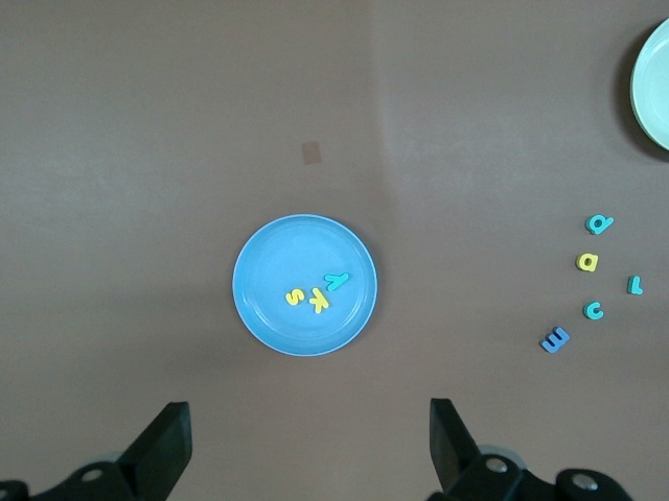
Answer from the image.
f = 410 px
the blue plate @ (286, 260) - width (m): 0.197
